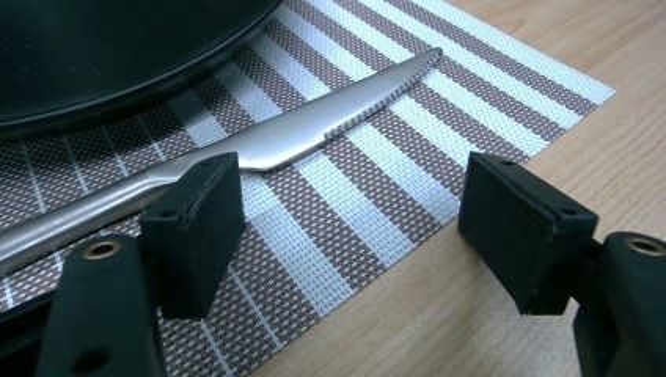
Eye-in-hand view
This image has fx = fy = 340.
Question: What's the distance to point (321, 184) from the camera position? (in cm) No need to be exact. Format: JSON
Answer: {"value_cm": 11}

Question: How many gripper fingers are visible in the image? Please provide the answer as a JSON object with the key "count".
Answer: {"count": 2}

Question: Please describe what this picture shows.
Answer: The picture shows a robotic gripper positioned above a striped woven placemat on a wooden surface, with a silver knife lying beside a dark, rounded dish.

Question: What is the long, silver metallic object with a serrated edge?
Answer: A table knife

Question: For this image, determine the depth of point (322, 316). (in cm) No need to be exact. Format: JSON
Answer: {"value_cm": 9}

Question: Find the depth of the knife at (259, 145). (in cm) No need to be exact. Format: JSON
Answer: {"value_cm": 12}

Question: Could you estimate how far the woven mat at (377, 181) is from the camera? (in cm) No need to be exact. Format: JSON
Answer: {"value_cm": 11}

